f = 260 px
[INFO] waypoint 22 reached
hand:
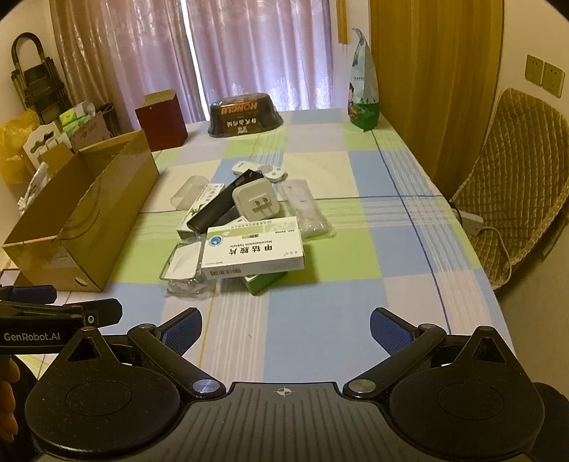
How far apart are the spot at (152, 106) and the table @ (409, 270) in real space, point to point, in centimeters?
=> Roughly 69.6 centimetres.
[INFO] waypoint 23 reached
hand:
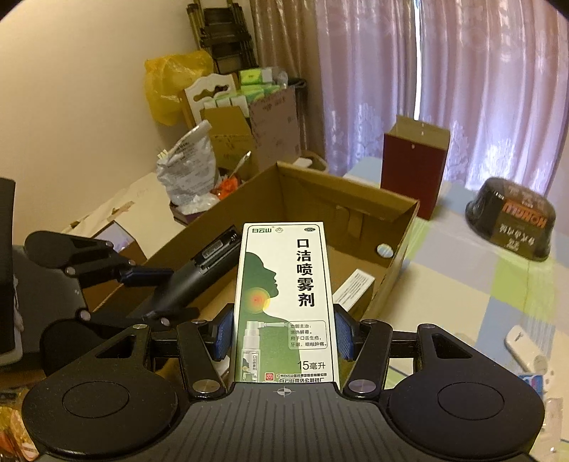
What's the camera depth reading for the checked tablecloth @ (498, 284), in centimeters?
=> Roughly 31.8 centimetres.
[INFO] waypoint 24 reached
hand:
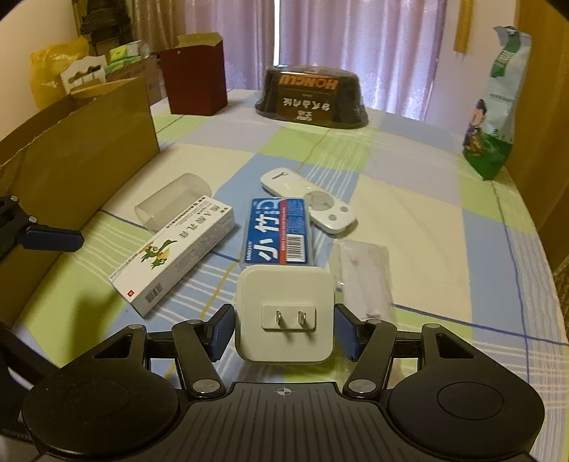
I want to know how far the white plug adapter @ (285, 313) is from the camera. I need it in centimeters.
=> Roughly 13.0 centimetres.
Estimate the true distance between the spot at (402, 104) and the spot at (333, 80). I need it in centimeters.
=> Roughly 102.5 centimetres.
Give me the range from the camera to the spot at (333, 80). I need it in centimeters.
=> Roughly 36.8 centimetres.
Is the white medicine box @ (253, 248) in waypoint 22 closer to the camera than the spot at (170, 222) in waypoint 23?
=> Yes.
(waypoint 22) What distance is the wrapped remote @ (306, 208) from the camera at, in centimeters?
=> Roughly 41.1 centimetres.
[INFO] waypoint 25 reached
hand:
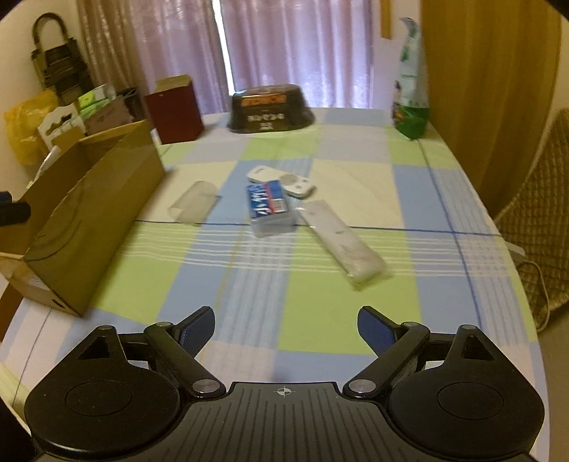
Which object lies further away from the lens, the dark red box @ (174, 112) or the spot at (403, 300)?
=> The dark red box @ (174, 112).
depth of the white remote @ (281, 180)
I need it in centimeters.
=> Roughly 41.4 centimetres.
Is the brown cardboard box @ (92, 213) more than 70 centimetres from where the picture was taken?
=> No.
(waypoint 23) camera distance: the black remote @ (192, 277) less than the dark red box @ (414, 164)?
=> Yes.
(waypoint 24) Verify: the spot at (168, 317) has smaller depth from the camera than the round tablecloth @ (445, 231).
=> Yes.
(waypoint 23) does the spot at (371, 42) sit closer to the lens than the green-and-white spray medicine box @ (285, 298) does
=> No.
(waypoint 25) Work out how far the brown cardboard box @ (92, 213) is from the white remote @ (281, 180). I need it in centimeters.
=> Roughly 29.5 centimetres.
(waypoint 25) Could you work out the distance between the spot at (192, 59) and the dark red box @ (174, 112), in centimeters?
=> Roughly 112.5 centimetres.
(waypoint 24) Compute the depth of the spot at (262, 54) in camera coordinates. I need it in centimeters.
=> Roughly 117.4 centimetres.
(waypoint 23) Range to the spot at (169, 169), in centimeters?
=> Roughly 94.1 centimetres.
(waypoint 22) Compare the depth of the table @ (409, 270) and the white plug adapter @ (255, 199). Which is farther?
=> The white plug adapter.
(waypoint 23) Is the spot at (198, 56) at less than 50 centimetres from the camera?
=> No.
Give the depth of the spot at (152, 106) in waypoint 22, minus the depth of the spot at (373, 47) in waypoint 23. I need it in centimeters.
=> -46.8 centimetres.
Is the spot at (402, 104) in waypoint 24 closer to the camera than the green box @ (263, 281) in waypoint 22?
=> No.
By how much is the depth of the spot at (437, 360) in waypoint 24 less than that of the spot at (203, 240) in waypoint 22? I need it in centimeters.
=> 28.7 centimetres.
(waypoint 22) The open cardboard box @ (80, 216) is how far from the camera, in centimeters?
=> Roughly 30.7 centimetres.
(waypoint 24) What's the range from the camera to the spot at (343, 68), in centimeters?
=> Roughly 113.1 centimetres.
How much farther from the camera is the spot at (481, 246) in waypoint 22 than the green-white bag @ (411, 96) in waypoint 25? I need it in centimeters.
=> 29.4 centimetres.
